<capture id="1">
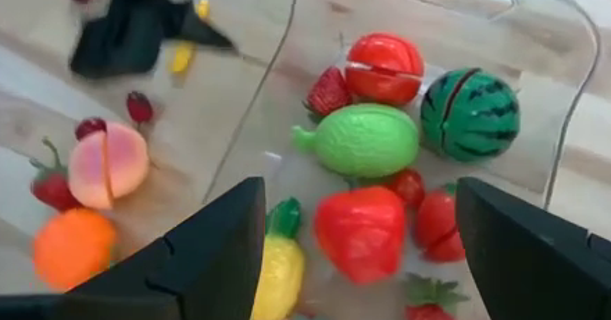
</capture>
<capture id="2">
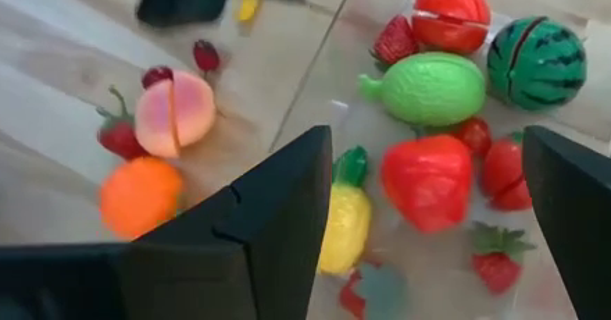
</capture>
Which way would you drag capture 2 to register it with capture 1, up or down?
down
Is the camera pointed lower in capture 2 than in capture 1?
yes
